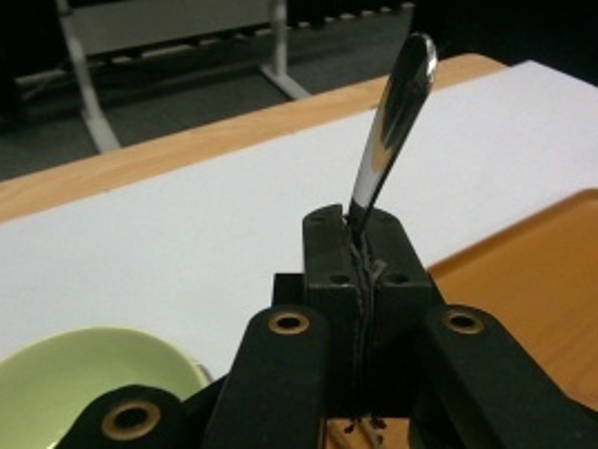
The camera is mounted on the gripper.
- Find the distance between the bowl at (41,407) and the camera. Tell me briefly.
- 24.7 centimeters.
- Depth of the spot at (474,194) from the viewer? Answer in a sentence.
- The camera is 44.7 centimeters from the spot at (474,194).
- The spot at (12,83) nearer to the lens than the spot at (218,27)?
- Yes
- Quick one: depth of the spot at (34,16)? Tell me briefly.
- Depth: 168.0 centimeters.
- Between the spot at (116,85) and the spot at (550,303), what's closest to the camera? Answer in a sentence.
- The spot at (550,303) sits closer.
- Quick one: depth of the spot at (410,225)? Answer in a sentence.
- It's roughly 41.2 centimeters from the lens.
